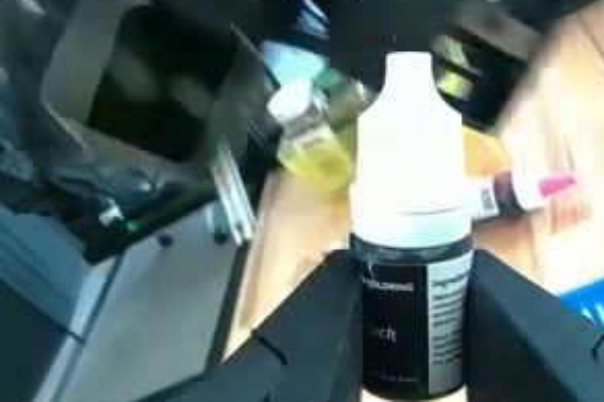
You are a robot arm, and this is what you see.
Q: How wide is the white cap seen at (407, 192) from the gripper's point of view? [cm]
A: 1.4 centimeters
Q: What depth would a depth sensor at the camera report for the white cap seen at (407, 192)? [cm]
A: 8.9 centimeters
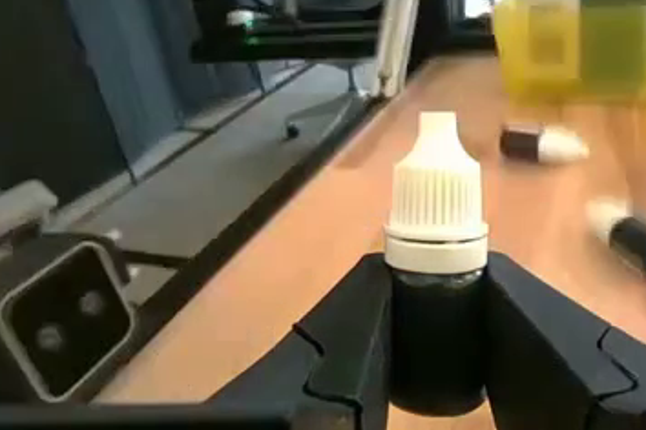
Q: How wide is the small bottle seen at (435, 232) from the gripper's point of view? [cm]
A: 1.5 centimeters
Q: What depth would a depth sensor at the camera report for the small bottle seen at (435, 232)? [cm]
A: 9.2 centimeters
